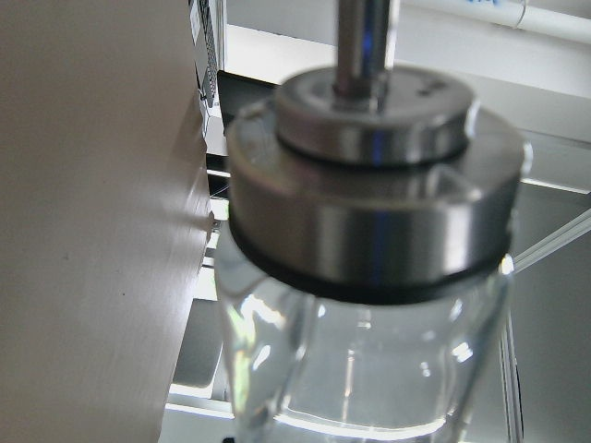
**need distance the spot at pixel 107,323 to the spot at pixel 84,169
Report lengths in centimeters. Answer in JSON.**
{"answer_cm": 23.1}

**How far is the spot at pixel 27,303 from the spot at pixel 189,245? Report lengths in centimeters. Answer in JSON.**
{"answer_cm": 66.0}

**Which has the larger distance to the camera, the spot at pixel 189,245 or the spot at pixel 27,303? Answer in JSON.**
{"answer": "spot at pixel 189,245"}

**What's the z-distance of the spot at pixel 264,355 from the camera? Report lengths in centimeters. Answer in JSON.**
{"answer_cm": 34.8}

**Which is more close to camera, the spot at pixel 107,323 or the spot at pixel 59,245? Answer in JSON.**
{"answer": "spot at pixel 59,245"}

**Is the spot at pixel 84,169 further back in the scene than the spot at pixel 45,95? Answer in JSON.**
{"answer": true}

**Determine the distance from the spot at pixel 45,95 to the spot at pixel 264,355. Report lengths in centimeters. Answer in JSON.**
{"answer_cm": 26.5}

